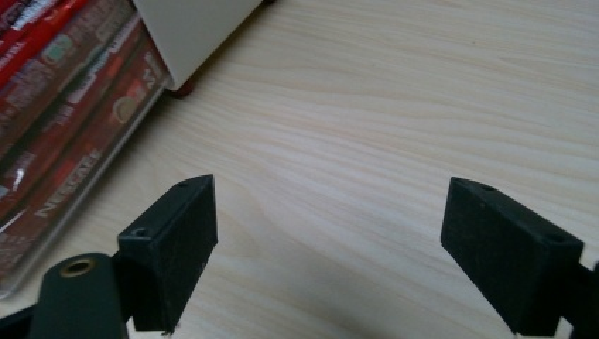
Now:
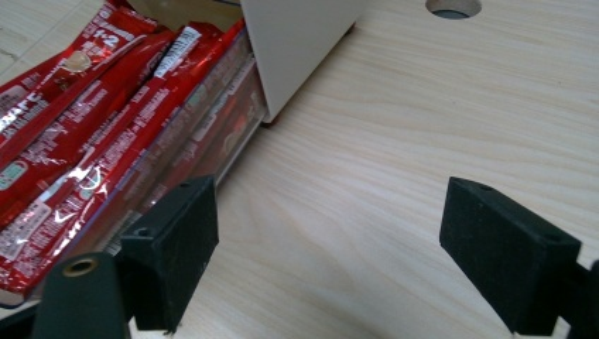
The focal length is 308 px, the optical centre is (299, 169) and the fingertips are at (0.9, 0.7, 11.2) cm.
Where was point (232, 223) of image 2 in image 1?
[135, 198]
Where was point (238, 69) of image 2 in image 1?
[120, 25]
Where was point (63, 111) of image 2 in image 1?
out of view
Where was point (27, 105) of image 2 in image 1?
out of view
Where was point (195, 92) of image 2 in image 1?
[55, 43]
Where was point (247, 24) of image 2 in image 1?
out of view
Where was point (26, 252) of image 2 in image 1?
out of view
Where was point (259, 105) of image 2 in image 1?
[160, 70]
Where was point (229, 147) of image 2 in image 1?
[124, 114]
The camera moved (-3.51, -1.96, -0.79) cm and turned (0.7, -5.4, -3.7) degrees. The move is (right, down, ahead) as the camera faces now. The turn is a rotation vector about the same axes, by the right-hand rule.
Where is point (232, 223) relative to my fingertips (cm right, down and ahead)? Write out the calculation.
Same point in image 1: (135, 198)
Lens distortion: small
Corrected for the turn = (135, 198) rotated by (-0.7, 5.4, 3.7) degrees = (169, 191)
Shift in x = 169 - 232 = -63 px
Pixels from centre = 169 - 299 = -130 px
Depth = (focal length * move right - pixels from centre * move ahead) / shift = (308 * (-3.51) - (-130) * (-0.79)) / (-63) = (-1081.08 - 102.7) / (-63) = -1183.78 / (-63) = 18.8 cm
Right of the camera = (x - centre x) * depth / focal length = (232 - 299) * 18.8 / 308 = -4.1 cm
Down from the camera = (y - centre y) * depth / focal length = (223 - 169) * 18.8 / 308 = 3.3 cm
From the fingertips = (right, down, depth) - fingertips = (-4.1, 3.3, 18.8) - (0.9, 0.7, 11.2) = (-5.0, 2.6, 7.6) cm
Is that point where the fingertips would close? no
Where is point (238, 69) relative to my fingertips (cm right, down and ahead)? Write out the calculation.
Same point in image 1: (120, 25)
Lens distortion: small
Corrected for the turn = (120, 25) rotated by (-0.7, 5.4, 3.7) degrees = (167, 26)
Shift in x = 167 - 238 = -71 px
Pixels from centre = 167 - 299 = -132 px
Depth = (focal length * move right - pixels from centre * move ahead) / shift = (308 * (-3.51) - (-132) * (-0.79)) / (-71) = (-1081.08 - 104.28) / (-71) = -1185.36 / (-71) = 16.7 cm
Right of the camera = (x - centre x) * depth / focal length = (238 - 299) * 16.7 / 308 = -3.3 cm
Down from the camera = (y - centre y) * depth / focal length = (69 - 169) * 16.7 / 308 = -5.4 cm
From the fingertips = (right, down, depth) - fingertips = (-3.3, -5.4, 16.7) - (0.9, 0.7, 11.2) = (-4.2, -6.1, 5.5) cm
Is that point where the fingertips would close? no
